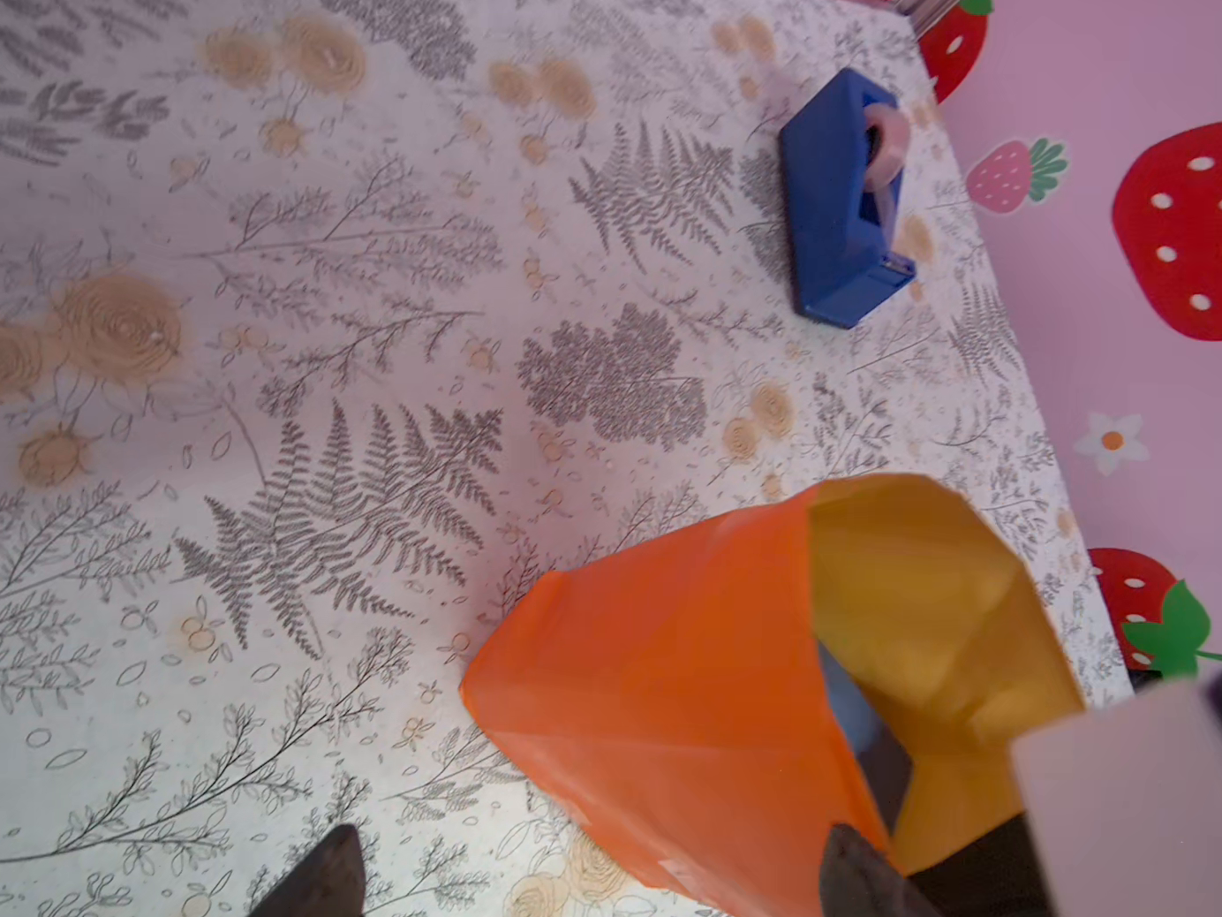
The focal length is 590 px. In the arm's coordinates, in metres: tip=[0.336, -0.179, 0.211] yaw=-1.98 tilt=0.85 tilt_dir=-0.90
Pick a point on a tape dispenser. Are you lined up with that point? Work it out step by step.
Tape dispenser: pixel (842, 200)
Where the gripper would land if lowered straight down: (393, 738)
Error right in the image ≈ 0.264 m
Error up in the image ≈ 0.325 m
Image right, in the arm's axes = (cos(yaw), sin(yaw)) = (cos(-1.98), sin(-1.98)) = (-0.398, -0.917)
Image up, in the arm's axes = (-sin(yaw), cos(yaw)) = (0.917, -0.398)
Move = error right × image right + error up × image up = 0.264 × (-0.398, -0.917) + 0.325 × (0.917, -0.398) = (0.193, -0.371) m
New position = tip + move = (0.336, -0.179) + (0.193, -0.371) = (0.529, -0.550) m
Distance to move = √(0.193² + (-0.371)²) = 0.418 m
Lined up (within 0.02 m)? 0.418 ≥ 0.02, so no
